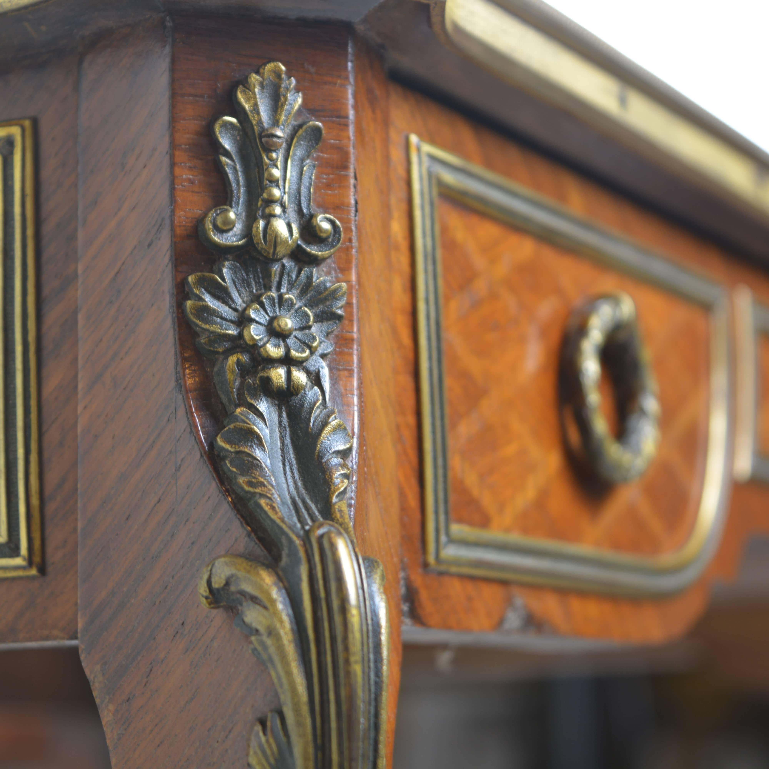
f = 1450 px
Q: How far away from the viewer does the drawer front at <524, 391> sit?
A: about 0.38 m
